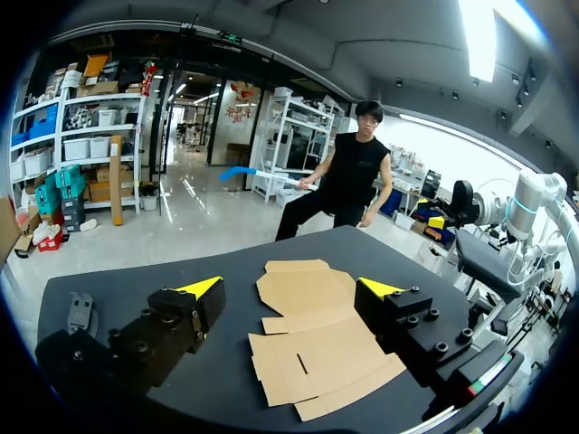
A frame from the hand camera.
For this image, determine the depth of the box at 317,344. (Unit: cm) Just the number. 28.5
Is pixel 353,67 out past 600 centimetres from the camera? No
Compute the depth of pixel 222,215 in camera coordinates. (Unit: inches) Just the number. 92.0
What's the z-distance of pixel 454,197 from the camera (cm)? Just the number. 37.1
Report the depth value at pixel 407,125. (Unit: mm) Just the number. 3970
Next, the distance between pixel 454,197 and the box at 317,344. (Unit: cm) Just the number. 48.7
